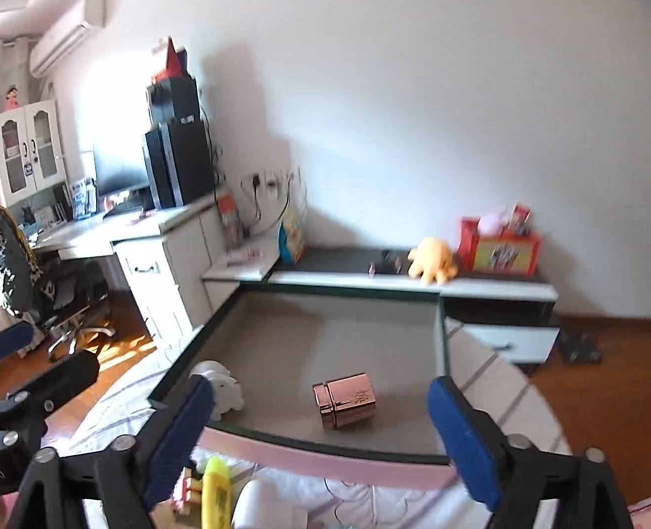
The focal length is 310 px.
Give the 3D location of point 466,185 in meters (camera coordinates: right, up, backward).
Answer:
(0.620, 0.362, -1.231)

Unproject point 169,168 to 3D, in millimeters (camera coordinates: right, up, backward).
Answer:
(-637, 414, -1110)

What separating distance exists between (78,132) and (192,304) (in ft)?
5.404

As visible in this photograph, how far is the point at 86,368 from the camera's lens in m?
0.103

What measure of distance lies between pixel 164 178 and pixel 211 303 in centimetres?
59.4

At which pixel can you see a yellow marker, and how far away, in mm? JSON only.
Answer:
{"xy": [215, 502], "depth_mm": 169}

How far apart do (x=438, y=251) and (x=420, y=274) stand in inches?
4.69

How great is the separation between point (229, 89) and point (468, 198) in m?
1.211

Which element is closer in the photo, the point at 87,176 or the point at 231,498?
the point at 231,498

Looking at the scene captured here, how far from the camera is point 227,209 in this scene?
138.2 cm

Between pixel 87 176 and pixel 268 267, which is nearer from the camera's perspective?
pixel 268 267

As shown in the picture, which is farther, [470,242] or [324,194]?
[324,194]

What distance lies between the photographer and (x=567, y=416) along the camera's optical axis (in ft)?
2.779

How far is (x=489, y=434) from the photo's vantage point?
0.067m

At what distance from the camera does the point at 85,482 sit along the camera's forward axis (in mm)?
45

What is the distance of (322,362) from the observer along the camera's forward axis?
1.154ft

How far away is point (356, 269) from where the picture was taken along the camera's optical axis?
1.241 m

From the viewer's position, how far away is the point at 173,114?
3.511 feet
